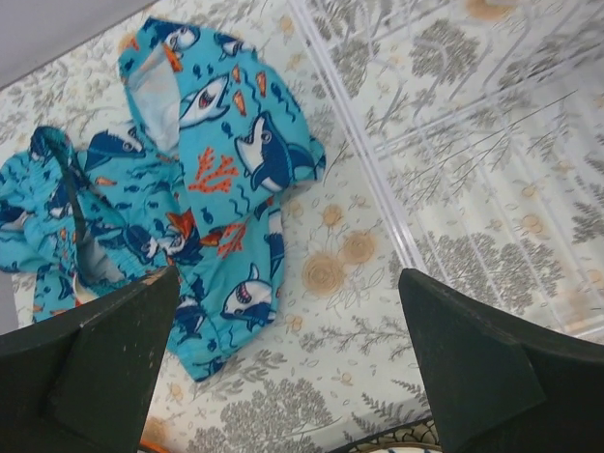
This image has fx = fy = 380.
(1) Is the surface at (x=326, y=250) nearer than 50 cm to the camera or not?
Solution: Yes
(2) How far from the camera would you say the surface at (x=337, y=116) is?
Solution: About 36.7 cm.
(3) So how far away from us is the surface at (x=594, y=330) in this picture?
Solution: Estimated at 29.1 cm.
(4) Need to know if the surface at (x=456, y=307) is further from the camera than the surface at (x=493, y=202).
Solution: No
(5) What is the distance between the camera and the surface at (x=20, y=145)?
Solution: The depth is 47.9 cm.
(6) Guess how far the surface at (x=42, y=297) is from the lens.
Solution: Maybe 42.7 cm.
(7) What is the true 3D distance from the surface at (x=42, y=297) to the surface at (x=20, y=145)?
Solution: Estimated: 20.6 cm.
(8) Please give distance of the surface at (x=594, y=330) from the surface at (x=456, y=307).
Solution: Straight line: 26.9 cm.
